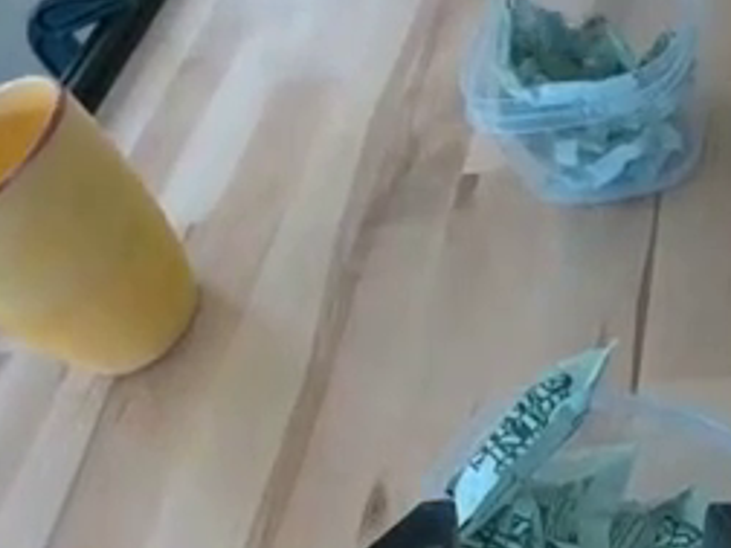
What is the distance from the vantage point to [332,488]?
0.318 meters

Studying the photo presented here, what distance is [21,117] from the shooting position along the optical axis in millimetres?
392

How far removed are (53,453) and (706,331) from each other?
0.887 ft

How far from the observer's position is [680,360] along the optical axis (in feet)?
0.929

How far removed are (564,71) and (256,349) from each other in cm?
16.1

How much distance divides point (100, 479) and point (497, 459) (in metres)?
0.217

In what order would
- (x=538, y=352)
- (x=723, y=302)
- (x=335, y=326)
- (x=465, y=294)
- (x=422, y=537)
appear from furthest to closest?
(x=335, y=326) > (x=465, y=294) > (x=538, y=352) > (x=723, y=302) > (x=422, y=537)

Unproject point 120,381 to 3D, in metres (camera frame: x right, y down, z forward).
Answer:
(-0.103, 0.047, 0.415)

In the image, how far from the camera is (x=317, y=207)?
0.430 m

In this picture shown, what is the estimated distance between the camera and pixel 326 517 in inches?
12.26

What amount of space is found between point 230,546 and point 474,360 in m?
0.105

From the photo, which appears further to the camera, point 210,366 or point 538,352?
point 210,366

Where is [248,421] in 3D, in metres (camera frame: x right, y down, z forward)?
(-0.043, 0.056, 0.360)

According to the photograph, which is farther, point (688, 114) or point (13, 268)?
point (13, 268)

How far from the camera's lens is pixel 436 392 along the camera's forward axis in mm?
324

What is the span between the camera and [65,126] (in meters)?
0.358

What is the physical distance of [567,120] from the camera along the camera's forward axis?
30.6 cm

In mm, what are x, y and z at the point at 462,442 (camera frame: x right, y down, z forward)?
(32, 55, 304)

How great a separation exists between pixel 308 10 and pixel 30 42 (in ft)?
0.691

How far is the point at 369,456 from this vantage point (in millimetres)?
320

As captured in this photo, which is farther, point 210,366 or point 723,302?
point 210,366

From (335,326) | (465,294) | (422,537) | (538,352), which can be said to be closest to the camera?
(422,537)

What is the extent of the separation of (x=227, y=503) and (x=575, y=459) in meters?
0.158
